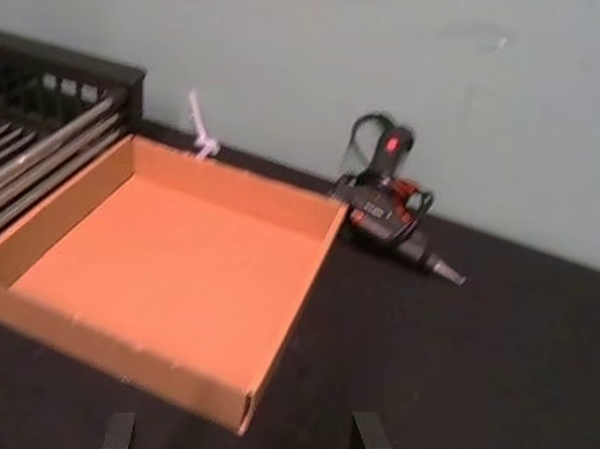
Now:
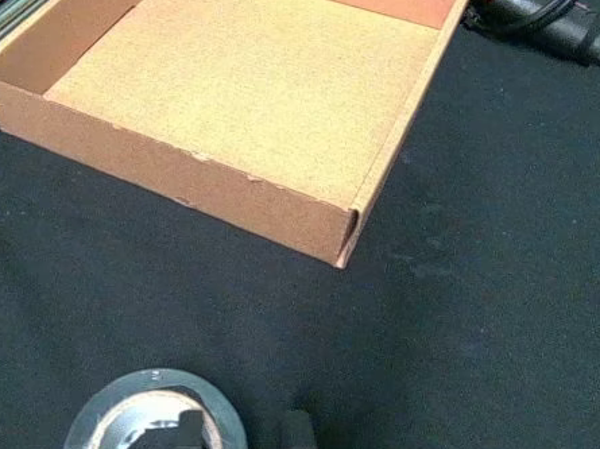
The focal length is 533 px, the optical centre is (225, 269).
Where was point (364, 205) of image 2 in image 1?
[256, 388]
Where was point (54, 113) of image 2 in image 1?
[25, 305]
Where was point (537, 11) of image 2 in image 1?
[389, 236]
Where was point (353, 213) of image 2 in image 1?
[247, 397]
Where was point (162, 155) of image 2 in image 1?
[108, 344]
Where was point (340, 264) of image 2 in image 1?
[240, 433]
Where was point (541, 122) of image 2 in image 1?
[393, 317]
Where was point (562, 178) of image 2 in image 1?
[407, 362]
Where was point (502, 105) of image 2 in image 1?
[366, 303]
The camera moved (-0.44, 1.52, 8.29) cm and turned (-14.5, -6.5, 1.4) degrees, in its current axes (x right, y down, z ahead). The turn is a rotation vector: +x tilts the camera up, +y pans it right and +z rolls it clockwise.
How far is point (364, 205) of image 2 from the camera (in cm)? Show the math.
Match in image 1: (256, 388)
Lens distortion: small
With the camera's turn undone = (256, 388) rotated by (14.5, 6.5, -1.4) degrees = (317, 250)
Parallax in x = 317 − 364 = -47 px
Pixels from centre = 317 − 225 = 92 px
Depth = (focal length × move right − pixels from centre × move ahead) / parallax = (533 × (-0.44) − 92 × 8.29) / (-47) = (-234.52 − 762.68) / (-47) = -997.2 / (-47) = 21.2 cm
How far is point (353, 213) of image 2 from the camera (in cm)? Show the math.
Match in image 1: (247, 397)
Lens distortion: small
With the camera's turn undone = (247, 397) rotated by (14.5, 6.5, -1.4) degrees = (308, 259)
Parallax in y = 259 − 213 = 46 px
Pixels from centre = 259 − 269 = -10 px
Depth = (focal length × move down − pixels from centre × move ahead) / parallax = (533 × 1.52 − (-10) × 8.29) / 46 = (810.16 − (-82.9)) / 46 = 893.06 / 46 = 19.4 cm
